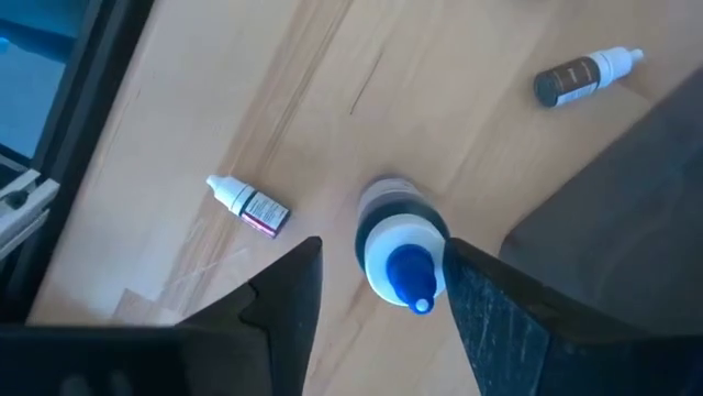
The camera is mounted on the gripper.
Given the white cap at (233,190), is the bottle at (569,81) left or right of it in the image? right
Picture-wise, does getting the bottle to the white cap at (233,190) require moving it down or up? down
